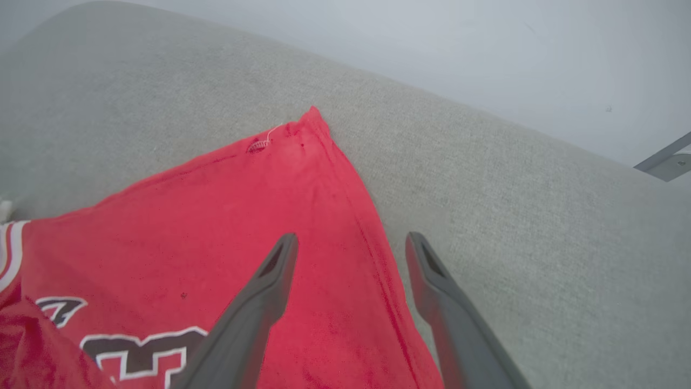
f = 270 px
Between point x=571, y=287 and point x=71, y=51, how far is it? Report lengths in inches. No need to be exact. Looks like 25 in.
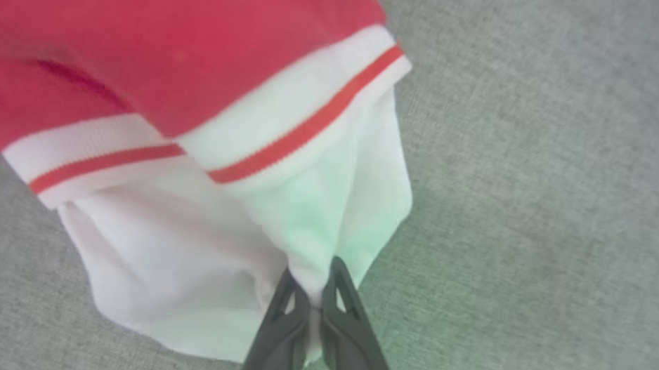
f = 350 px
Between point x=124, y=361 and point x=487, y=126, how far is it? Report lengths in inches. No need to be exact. Looks like 5 in.
